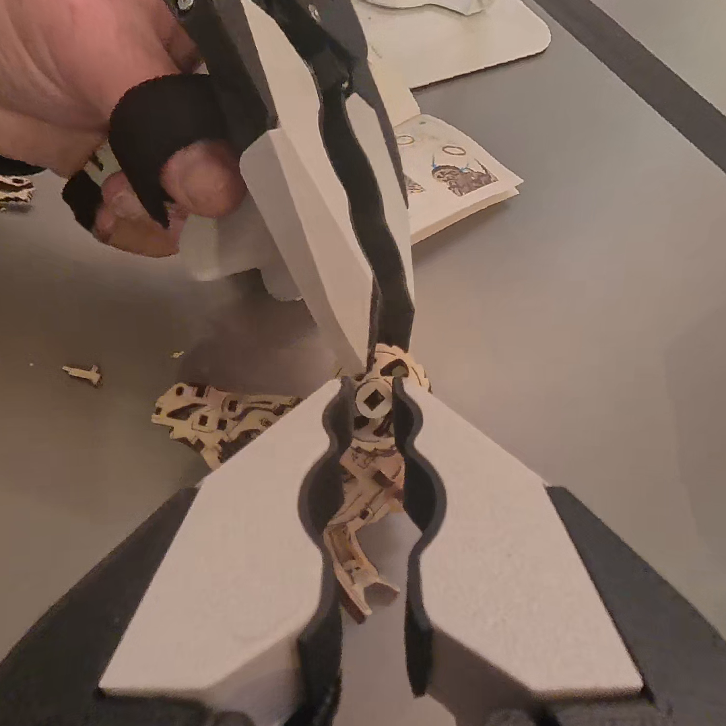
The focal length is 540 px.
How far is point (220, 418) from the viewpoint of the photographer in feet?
0.645

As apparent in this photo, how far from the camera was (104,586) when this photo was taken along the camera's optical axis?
73mm

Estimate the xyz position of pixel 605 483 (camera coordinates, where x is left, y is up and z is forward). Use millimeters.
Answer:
(-112, -59, 243)

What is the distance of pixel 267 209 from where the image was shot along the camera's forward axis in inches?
5.88

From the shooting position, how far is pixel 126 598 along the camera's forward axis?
0.070 metres

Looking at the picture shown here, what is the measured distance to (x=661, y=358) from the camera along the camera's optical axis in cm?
28.6

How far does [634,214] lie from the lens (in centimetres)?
34.5

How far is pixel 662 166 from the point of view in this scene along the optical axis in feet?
1.226

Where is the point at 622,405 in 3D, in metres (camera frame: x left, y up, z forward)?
(-0.130, -0.025, 0.268)

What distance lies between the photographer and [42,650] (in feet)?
0.208

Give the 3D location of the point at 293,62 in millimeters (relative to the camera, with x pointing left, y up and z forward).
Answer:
(19, 81, 166)

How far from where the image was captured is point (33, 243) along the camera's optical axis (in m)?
0.283
